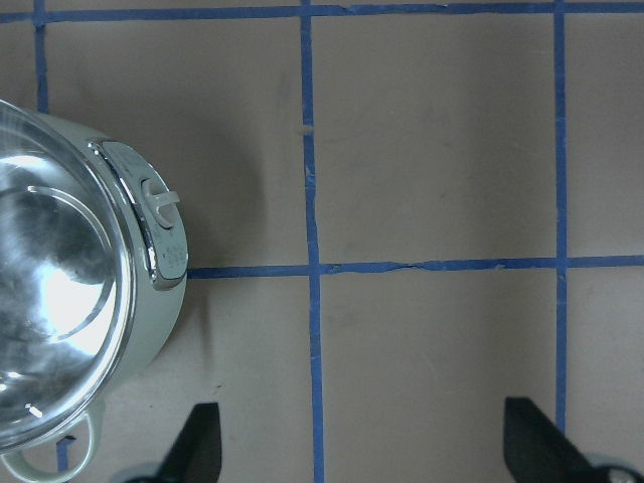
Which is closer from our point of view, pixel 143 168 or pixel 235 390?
pixel 143 168

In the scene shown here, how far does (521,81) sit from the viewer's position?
43.1 centimetres

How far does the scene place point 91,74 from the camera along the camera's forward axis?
1.393ft

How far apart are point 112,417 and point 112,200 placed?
0.246 metres

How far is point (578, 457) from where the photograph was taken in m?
0.113

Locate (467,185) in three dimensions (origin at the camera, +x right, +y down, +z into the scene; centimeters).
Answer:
(13.3, -5.2, 43.6)

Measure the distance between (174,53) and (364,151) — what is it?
0.194 m

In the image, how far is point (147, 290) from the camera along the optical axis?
32.1 centimetres

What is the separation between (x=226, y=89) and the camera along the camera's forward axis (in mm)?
427

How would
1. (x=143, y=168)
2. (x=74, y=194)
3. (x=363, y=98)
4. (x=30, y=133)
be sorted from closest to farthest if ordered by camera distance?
1. (x=30, y=133)
2. (x=143, y=168)
3. (x=74, y=194)
4. (x=363, y=98)

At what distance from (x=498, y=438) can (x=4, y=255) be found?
1.549 ft

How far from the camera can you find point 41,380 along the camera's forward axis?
37.8 cm

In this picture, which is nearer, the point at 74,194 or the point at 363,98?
the point at 74,194

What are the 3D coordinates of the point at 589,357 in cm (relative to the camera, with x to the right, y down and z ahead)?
(25.3, 11.1, 44.5)

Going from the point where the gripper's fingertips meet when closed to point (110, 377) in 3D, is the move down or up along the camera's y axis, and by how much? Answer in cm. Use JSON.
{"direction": "down", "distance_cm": 3.3}

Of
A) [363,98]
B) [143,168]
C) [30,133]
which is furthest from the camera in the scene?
[363,98]

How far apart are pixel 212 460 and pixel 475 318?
0.354 m

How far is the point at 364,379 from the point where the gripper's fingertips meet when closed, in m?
0.294

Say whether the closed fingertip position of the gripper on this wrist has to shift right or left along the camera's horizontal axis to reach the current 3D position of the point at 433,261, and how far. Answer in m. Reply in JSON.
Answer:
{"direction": "right", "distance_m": 0.090}

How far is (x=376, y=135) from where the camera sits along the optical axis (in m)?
0.432

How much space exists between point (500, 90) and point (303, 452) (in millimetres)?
387

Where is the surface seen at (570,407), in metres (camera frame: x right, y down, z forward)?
(0.236, 0.159, 0.447)

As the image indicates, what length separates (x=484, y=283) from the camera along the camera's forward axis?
44.0 centimetres

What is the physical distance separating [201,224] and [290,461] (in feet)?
0.787

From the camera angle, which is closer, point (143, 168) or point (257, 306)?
point (143, 168)

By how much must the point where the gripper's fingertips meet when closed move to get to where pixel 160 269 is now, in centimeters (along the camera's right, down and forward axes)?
(-12.7, -3.8, 17.1)

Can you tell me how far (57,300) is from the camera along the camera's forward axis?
391 millimetres
